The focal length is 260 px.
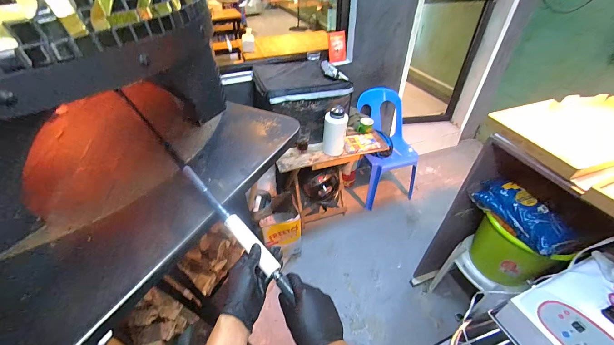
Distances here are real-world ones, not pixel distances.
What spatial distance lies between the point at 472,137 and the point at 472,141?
0.175ft

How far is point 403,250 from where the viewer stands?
5.963 feet

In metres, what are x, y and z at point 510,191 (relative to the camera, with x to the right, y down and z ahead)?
(0.779, 0.074, 1.008)

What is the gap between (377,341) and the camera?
1395mm

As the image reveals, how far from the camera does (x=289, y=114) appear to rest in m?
1.41

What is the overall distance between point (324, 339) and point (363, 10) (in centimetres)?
177.5

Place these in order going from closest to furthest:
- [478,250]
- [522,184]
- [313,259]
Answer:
[522,184] < [478,250] < [313,259]

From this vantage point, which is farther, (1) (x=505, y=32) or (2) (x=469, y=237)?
(1) (x=505, y=32)

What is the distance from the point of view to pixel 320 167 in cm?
148.3

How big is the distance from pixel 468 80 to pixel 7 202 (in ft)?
9.61

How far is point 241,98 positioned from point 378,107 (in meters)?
1.01

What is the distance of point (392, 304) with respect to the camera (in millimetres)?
1561

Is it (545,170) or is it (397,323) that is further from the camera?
(397,323)

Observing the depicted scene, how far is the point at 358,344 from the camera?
1401mm

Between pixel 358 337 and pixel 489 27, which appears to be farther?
pixel 489 27

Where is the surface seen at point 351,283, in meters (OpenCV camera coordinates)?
(0.279, 0.704, 1.659)

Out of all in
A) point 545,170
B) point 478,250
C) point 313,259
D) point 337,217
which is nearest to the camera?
point 545,170

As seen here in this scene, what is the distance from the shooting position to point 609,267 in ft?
2.35

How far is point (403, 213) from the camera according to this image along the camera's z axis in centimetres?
195.5

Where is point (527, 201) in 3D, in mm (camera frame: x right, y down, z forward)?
(816, 108, 973)

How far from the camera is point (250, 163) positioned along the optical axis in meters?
0.73

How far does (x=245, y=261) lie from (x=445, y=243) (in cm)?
128.0

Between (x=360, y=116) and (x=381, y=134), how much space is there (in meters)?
0.35
